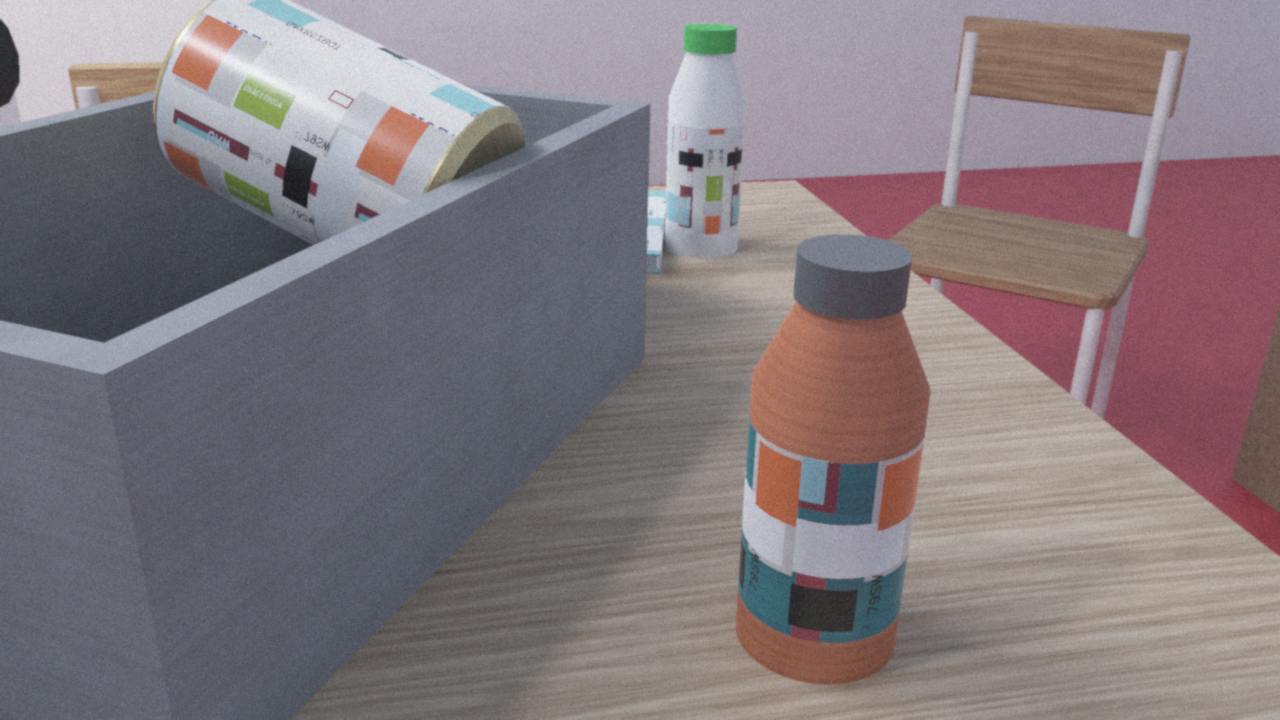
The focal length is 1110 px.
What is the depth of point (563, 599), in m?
0.355
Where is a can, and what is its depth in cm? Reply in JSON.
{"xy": [315, 118], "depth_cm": 35.9}
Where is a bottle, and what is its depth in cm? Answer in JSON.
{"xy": [705, 146], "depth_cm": 63.1}
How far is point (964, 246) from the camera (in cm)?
213.2
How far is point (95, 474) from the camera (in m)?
0.234
